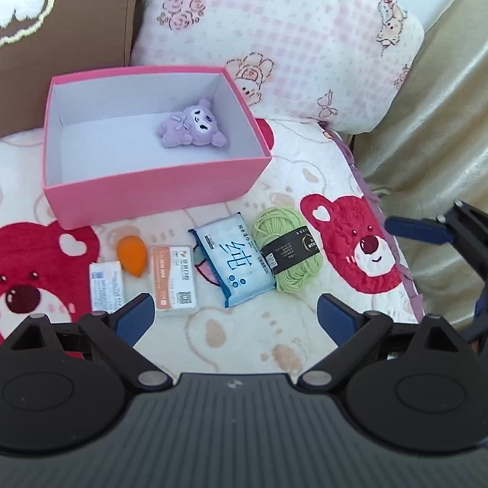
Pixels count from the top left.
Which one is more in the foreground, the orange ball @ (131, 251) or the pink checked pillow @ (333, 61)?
the orange ball
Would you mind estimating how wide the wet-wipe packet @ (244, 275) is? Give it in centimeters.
7.3 cm
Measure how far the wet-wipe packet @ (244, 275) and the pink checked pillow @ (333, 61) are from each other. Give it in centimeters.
45.5 cm
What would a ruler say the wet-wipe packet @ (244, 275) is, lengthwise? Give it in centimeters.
12.0 cm
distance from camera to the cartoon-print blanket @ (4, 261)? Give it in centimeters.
28.3 cm
